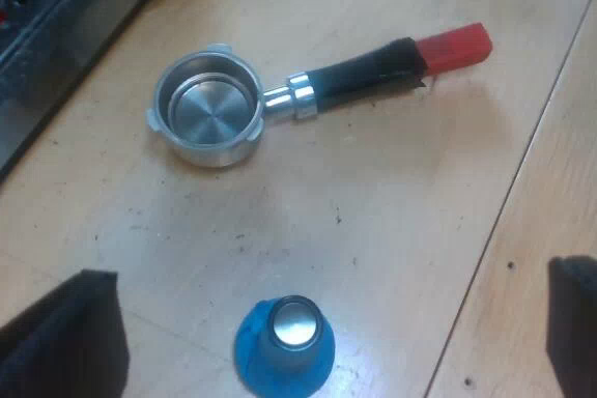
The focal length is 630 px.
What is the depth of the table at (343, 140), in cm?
38.3
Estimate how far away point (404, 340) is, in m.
0.335
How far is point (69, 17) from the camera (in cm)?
33.5
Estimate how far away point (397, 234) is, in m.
0.360
